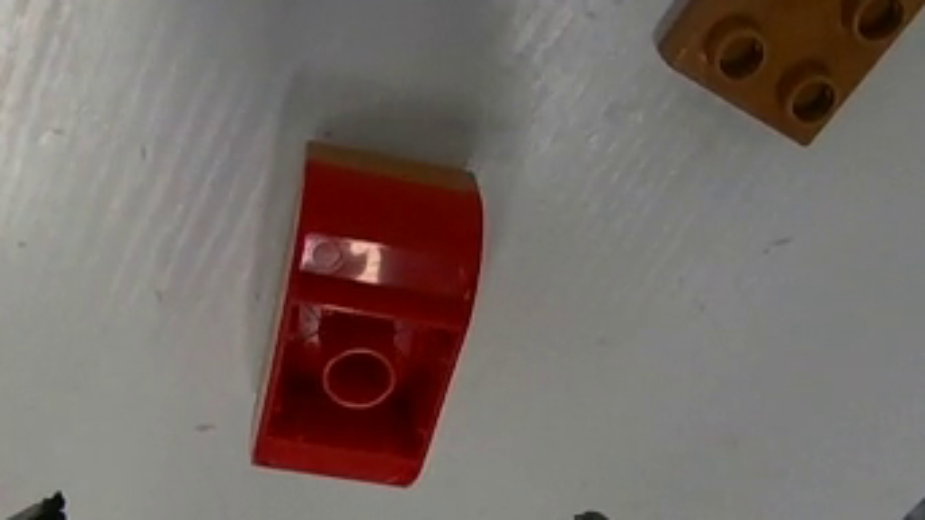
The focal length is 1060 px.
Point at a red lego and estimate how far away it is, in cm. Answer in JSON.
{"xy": [378, 297], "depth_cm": 17.9}
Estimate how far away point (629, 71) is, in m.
0.186
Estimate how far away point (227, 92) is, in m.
0.187
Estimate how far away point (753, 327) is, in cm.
21.9
